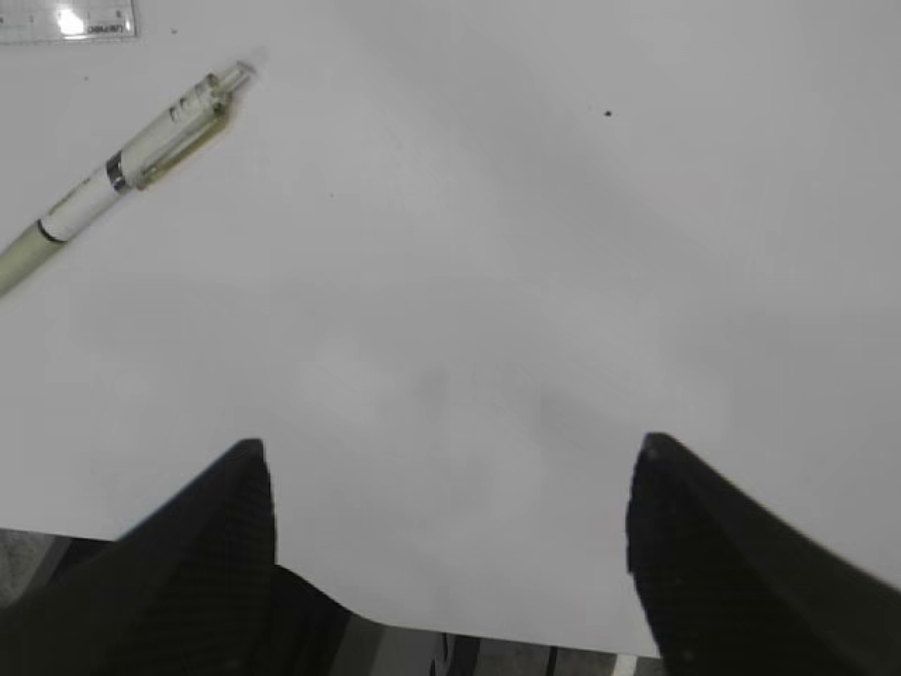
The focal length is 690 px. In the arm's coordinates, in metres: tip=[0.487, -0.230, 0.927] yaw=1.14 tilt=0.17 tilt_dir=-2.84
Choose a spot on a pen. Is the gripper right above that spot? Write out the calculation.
Pen: pixel (199, 113)
Going straight down, the gripper lands at: (481, 269)
Gap right in the image ≈ -0.098 m
Gap up in the image ≈ 0.054 m
Image right, in the arm's axes = (cos(yaw), sin(yaw)) = (cos(1.14), sin(1.14)) = (0.418, 0.909)
Image up, in the arm's axes = (-sin(yaw), cos(yaw)) = (-0.909, 0.418)
Move = gap right × image right + gap up × image up = -0.098 × (0.418, 0.909) + 0.054 × (-0.909, 0.418) = (-0.090, -0.067) m
New position = tip + move = (0.487, -0.230) + (-0.090, -0.067) = (0.397, -0.297) m
Length of the move = √((-0.090)² + (-0.067)²) = 0.112 m
Lined up (within 0.02 m)? 0.112 ≥ 0.02, so no
